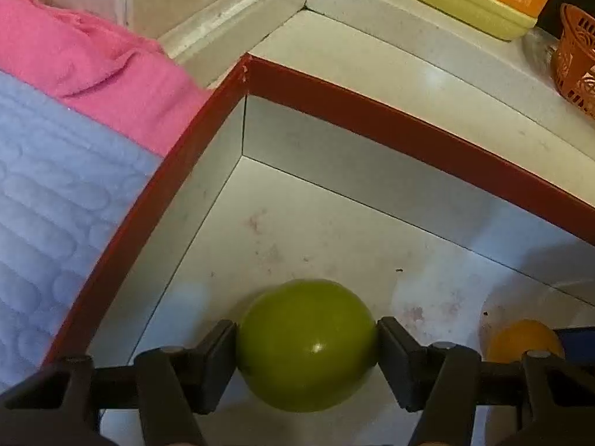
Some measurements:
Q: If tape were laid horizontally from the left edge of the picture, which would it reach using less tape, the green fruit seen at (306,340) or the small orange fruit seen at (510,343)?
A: the green fruit
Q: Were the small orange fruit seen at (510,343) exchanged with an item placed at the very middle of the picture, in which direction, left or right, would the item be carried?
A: right
